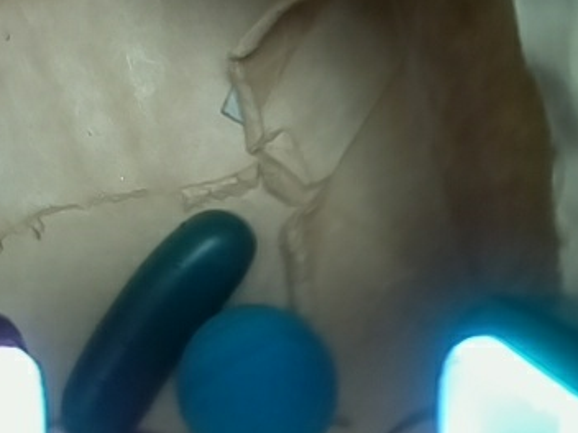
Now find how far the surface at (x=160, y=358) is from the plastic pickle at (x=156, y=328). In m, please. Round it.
~0.01 m.

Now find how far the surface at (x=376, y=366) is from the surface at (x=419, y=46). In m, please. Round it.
~0.10 m.

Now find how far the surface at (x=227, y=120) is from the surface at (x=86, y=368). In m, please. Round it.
~0.08 m.

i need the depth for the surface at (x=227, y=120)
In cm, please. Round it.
~16 cm.

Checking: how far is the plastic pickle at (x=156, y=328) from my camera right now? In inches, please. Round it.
~6 in.

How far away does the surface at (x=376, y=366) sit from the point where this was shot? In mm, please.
~174 mm.

